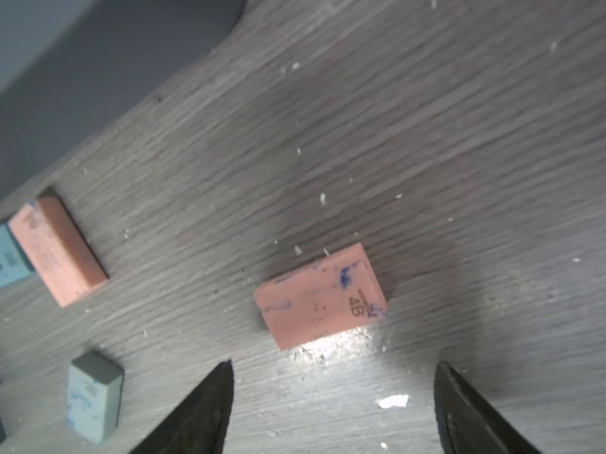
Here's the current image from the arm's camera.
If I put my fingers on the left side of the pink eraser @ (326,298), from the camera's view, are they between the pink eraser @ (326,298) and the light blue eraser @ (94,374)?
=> Yes.
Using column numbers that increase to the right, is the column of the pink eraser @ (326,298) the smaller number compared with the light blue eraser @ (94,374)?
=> No.
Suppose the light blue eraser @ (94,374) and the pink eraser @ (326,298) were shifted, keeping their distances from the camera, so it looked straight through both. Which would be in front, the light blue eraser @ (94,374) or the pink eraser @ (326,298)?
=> The pink eraser.
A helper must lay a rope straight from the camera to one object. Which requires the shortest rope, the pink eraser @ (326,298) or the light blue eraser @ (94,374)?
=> The pink eraser.
